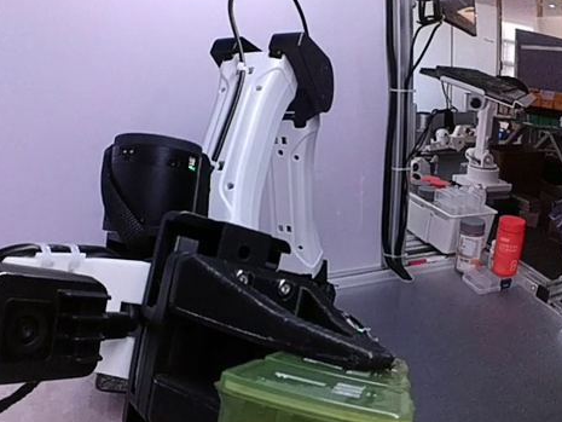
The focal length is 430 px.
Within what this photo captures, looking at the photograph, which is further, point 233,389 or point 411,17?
point 411,17

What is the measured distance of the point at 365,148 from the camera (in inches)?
30.16

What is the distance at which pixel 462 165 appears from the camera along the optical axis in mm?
1460

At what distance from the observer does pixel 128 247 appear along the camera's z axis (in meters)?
0.227

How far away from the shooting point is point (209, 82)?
66.7cm

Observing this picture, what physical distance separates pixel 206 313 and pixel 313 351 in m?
0.041

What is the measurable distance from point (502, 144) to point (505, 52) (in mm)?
1133

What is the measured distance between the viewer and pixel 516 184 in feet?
11.615

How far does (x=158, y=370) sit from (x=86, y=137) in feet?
1.947

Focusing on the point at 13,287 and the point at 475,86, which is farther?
the point at 475,86

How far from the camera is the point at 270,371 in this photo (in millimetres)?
93

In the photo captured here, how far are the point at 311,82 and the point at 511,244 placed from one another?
0.538 metres

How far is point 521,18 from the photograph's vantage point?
386.9 cm

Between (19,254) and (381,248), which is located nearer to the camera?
(19,254)

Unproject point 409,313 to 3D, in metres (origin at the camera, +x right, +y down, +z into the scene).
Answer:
(0.217, 0.172, 0.686)

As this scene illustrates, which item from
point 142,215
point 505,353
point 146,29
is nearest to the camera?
point 142,215

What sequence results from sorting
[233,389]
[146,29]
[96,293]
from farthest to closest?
[146,29] → [96,293] → [233,389]

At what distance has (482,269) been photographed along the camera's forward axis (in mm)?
776

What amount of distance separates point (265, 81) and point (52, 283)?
269mm

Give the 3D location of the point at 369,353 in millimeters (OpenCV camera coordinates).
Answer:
(25, 40, 115)

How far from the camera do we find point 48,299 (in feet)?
0.373

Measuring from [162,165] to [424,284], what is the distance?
25.86 inches

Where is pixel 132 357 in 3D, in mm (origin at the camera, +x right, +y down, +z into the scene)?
(-63, 61, 166)
